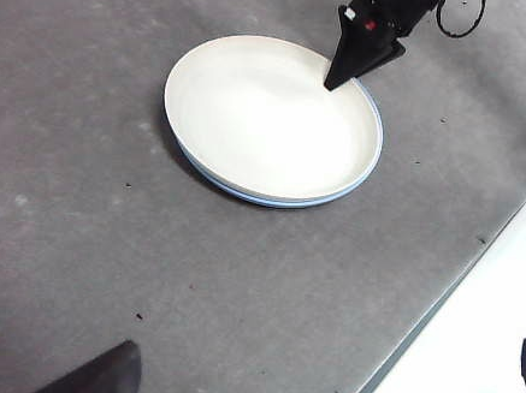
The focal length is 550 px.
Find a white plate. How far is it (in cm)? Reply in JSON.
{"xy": [263, 112], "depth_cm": 54.2}
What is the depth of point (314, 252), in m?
0.474
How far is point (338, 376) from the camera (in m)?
0.417
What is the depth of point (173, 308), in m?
0.411
